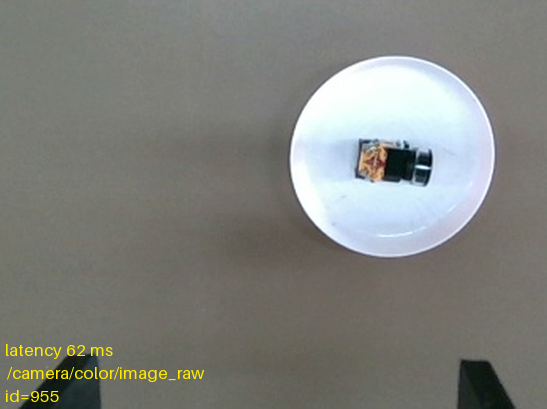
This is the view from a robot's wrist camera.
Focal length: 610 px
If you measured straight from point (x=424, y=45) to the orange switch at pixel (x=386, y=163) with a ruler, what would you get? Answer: They're about 11.4 cm apart.
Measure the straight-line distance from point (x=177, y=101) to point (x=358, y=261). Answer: approx 22.8 cm
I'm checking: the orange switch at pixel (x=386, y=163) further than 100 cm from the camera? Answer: no
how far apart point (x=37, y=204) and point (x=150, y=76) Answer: Roughly 16.4 cm in a straight line.
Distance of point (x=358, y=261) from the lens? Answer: Somewhere near 59.5 cm.
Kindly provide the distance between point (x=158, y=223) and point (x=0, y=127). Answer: About 16.7 cm.
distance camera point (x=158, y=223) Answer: That's 59.3 cm.
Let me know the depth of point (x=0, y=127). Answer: Roughly 57.4 cm.
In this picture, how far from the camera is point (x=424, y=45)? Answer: 53.5 cm.
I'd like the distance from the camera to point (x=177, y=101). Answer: About 56.0 cm.
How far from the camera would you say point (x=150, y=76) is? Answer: 55.5 cm from the camera.
